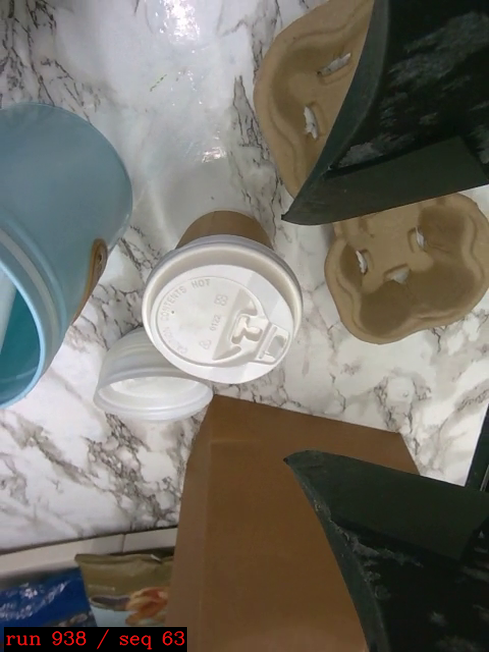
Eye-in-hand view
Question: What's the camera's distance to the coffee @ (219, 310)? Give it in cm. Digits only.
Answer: 21.4

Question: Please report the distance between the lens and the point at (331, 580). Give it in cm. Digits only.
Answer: 27.3

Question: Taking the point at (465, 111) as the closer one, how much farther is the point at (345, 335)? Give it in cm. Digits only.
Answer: 27.7

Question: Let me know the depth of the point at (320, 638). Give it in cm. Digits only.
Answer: 24.2

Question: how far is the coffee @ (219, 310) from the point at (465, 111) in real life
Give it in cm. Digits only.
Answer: 15.5

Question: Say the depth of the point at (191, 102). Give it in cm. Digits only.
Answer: 24.3

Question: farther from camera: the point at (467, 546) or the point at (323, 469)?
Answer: point at (323, 469)

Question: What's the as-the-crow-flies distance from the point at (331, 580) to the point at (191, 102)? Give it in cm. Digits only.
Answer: 32.7

